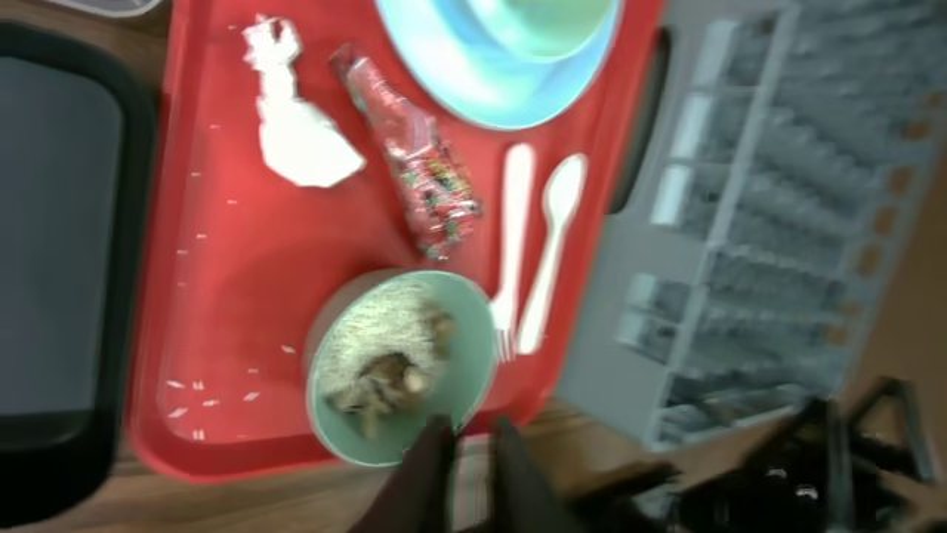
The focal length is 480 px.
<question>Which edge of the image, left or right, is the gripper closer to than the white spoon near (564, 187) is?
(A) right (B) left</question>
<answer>B</answer>
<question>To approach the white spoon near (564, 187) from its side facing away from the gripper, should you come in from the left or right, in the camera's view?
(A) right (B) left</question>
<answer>A</answer>
